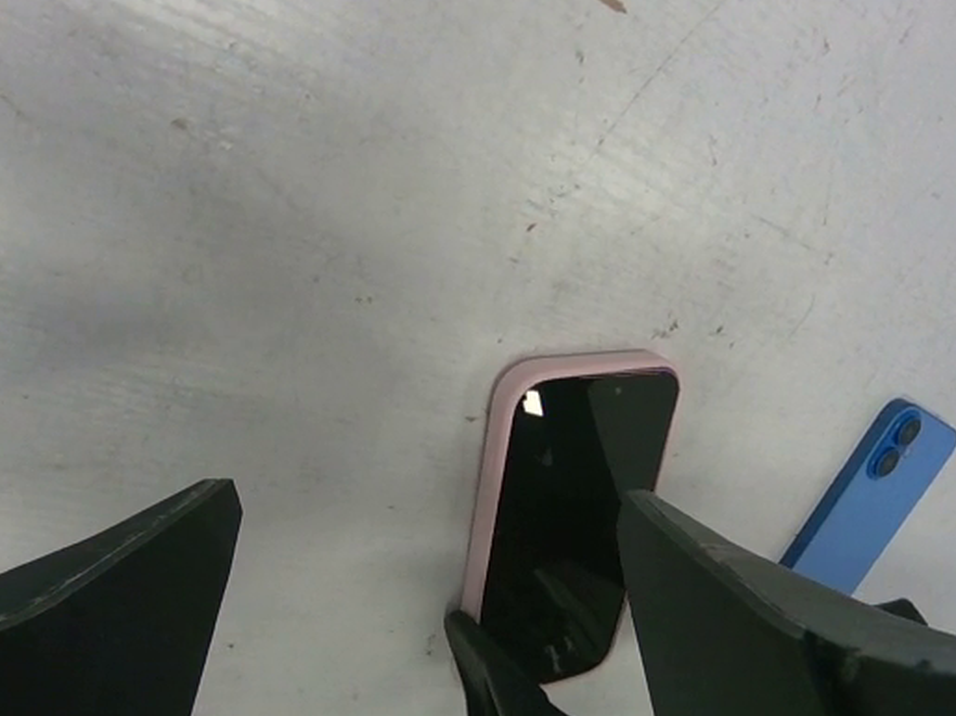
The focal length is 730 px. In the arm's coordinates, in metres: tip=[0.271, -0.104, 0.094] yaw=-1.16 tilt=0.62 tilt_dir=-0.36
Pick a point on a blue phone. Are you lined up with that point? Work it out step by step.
Blue phone: at (908, 446)
Where the gripper would land if lowered straight down: (313, 367)
Gap right in the picture ≈ 0.292 m
Gap up in the picture ≈ -0.089 m
Picture right, in the arm's axes = (cos(yaw), sin(yaw)) = (cos(-1.16), sin(-1.16)) = (0.399, -0.917)
Picture up, in the arm's axes = (-sin(yaw), cos(yaw)) = (0.917, 0.399)
Move = gap right × picture right + gap up × picture up = 0.292 × (0.399, -0.917) + (-0.089) × (0.917, 0.399) = (0.035, -0.303) m
New position = tip + move = (0.271, -0.104) + (0.035, -0.303) = (0.306, -0.407) m
Distance to move = √(0.035² + (-0.303)²) = 0.305 m
Lined up (within 0.02 m)? 0.305 ≥ 0.02, so no
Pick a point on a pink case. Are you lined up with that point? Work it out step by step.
Pink case: at (533, 371)
Where the gripper would land if lowered straight down: (313, 367)
Gap right in the picture ≈ 0.075 m
Gap up in the picture ≈ -0.013 m
Picture right, in the arm's axes = (cos(yaw), sin(yaw)) = (cos(-1.16), sin(-1.16)) = (0.399, -0.917)
Picture up, in the arm's axes = (-sin(yaw), cos(yaw)) = (0.917, 0.399)
Move = gap right × picture right + gap up × picture up = 0.075 × (0.399, -0.917) + (-0.013) × (0.917, 0.399) = (0.018, -0.074) m
New position = tip + move = (0.271, -0.104) + (0.018, -0.074) = (0.289, -0.178) m
Distance to move = √(0.018² + (-0.074)²) = 0.076 m
Lined up (within 0.02 m)? 0.076 ≥ 0.02, so no
